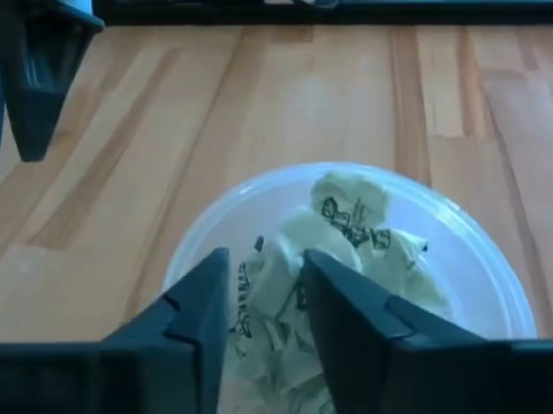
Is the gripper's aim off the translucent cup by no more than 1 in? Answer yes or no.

No

